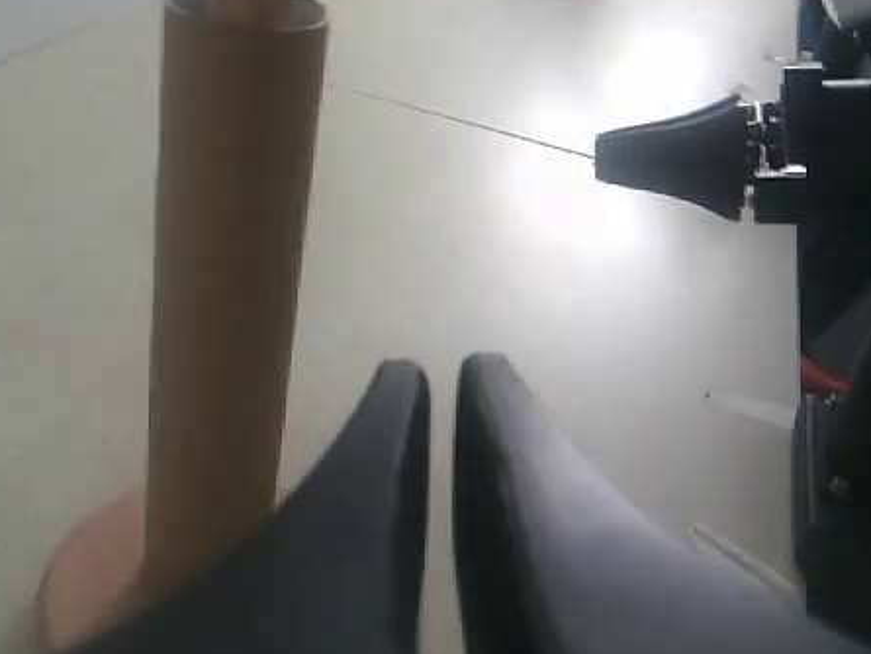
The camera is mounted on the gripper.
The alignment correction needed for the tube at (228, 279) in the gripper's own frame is 69 millimetres to the left and 54 millimetres down.
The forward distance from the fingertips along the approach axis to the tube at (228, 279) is 175 millimetres.
